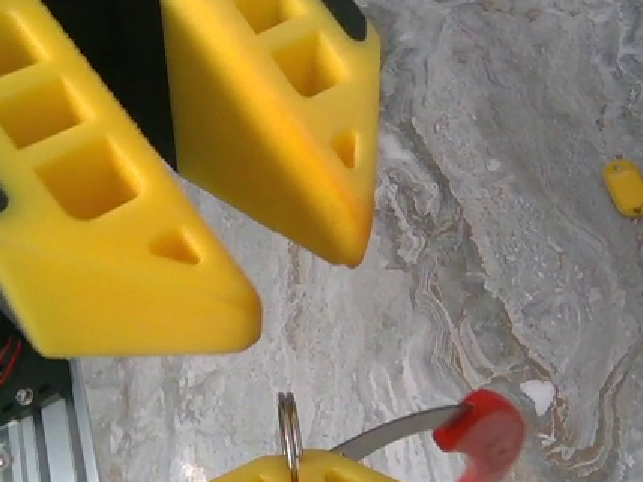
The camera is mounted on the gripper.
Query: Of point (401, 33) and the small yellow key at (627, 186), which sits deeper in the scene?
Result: Point (401, 33).
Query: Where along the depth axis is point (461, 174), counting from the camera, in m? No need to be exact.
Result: 0.46 m.
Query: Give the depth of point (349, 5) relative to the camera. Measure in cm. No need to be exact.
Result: 10 cm.
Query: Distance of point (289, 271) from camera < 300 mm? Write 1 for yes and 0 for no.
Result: 0
